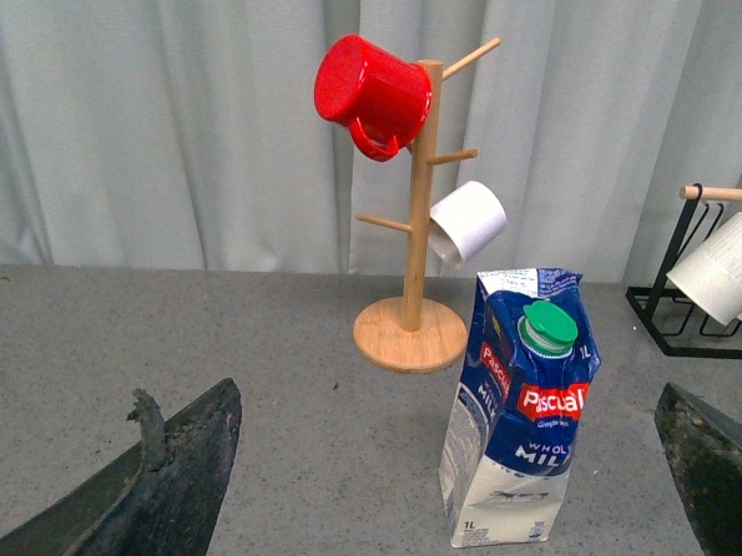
| the red mug at (372, 92) left or right of hand | left |
| the red mug at (372, 92) camera distance | 14.6 inches |
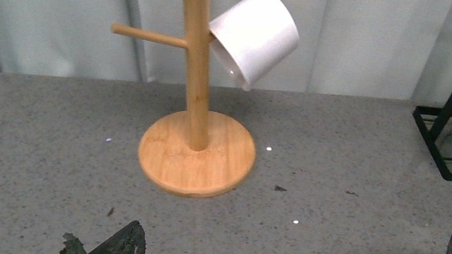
| the cup at (255, 32) left or right of hand | left |
| the cup at (255, 32) camera distance | 12.4 inches |
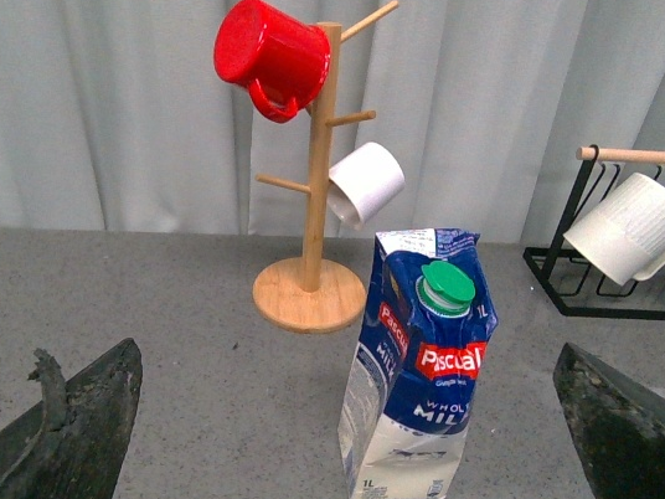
| the red mug at (269, 53) left or right of hand | left |
| the red mug at (269, 53) camera distance | 14.6 inches |
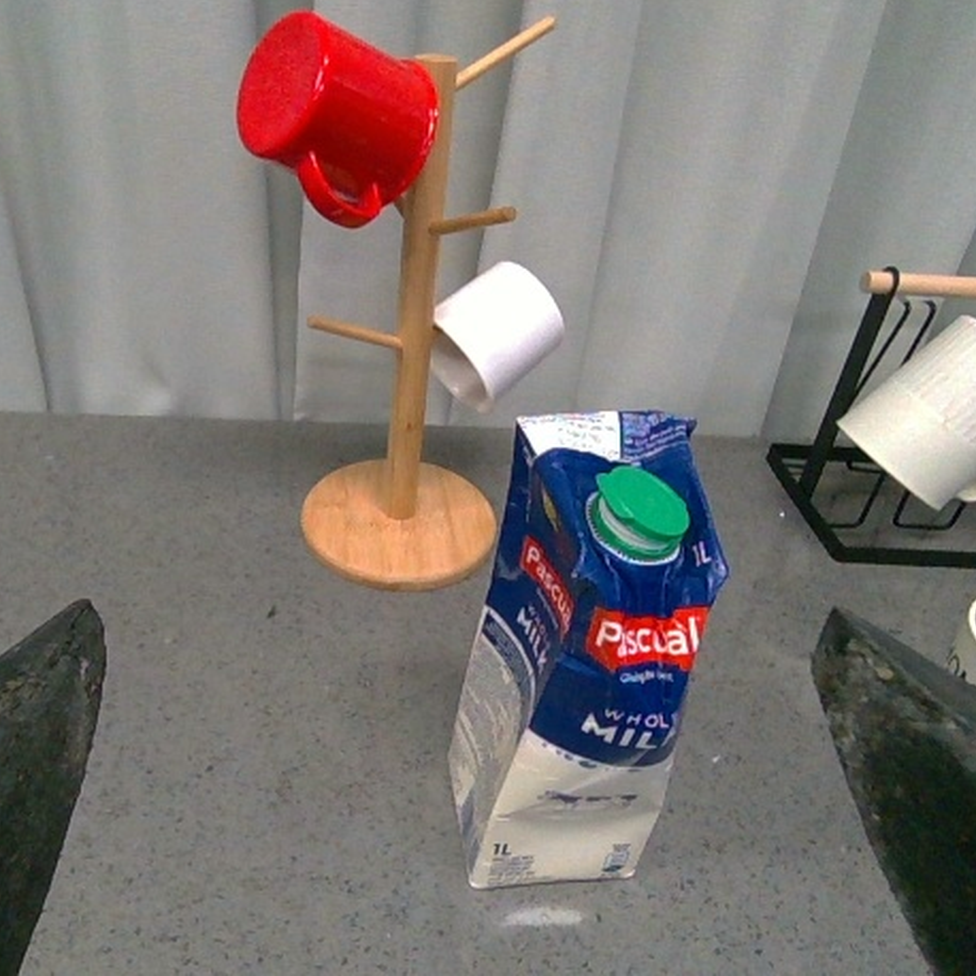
| the red mug at (339, 111) left or right of hand | left |
| the red mug at (339, 111) camera distance | 14.7 inches |
